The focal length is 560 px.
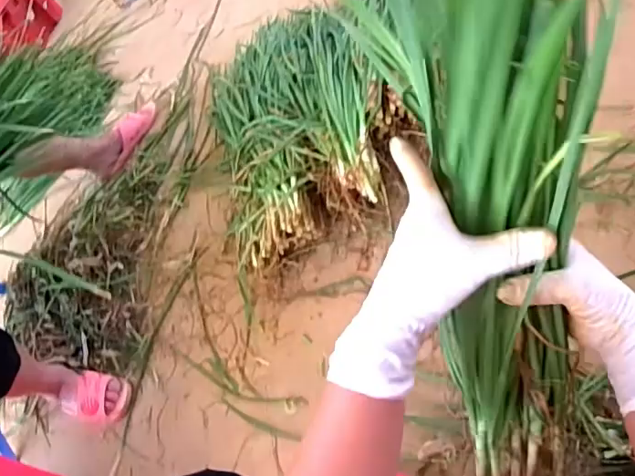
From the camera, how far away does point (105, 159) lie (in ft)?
4.441

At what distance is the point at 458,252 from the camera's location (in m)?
0.338

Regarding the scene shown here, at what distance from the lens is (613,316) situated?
1.177 ft

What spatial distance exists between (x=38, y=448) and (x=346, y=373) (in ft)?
3.633

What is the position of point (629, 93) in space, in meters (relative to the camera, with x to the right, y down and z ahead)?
(0.508, -0.252, 0.812)

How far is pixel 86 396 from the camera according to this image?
1.035m

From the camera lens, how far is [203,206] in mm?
1147

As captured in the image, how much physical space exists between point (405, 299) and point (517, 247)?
0.249 ft

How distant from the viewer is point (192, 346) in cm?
100.0

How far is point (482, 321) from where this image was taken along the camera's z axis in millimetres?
385

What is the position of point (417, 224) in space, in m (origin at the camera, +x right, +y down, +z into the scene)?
(0.065, -0.009, 0.361)

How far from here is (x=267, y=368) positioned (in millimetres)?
911

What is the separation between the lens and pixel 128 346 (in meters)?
1.087

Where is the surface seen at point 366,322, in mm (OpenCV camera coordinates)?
(30, 52, 345)
